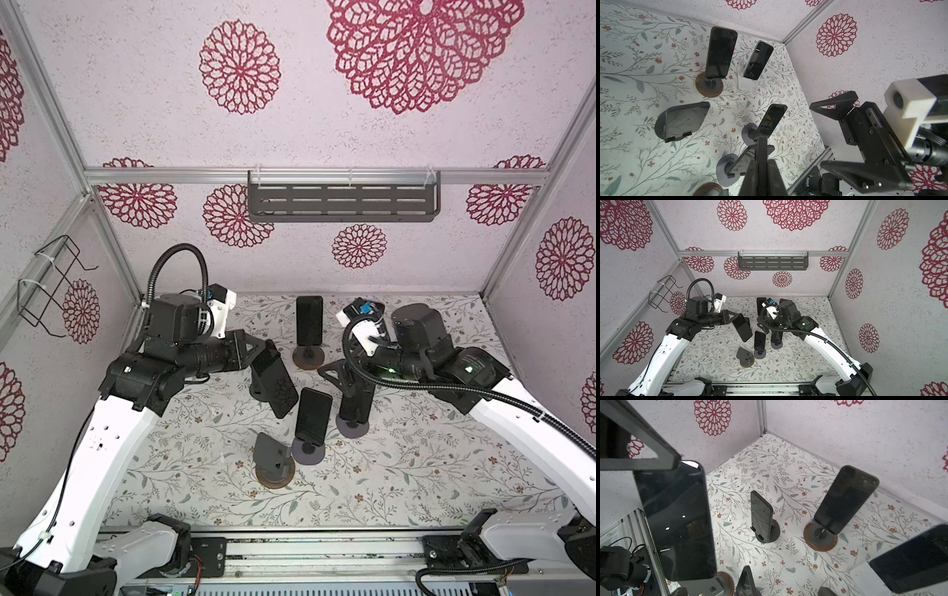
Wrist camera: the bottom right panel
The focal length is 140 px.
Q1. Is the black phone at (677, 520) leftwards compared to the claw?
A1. Yes

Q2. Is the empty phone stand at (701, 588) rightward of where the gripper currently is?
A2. No

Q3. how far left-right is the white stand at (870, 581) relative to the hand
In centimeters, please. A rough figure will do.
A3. 29 centimeters right

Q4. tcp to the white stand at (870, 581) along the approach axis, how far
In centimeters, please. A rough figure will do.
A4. Around 17 centimeters

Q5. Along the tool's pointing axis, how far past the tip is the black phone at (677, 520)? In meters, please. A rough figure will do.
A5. Around 0.08 meters

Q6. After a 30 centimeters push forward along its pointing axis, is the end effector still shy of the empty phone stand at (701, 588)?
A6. No

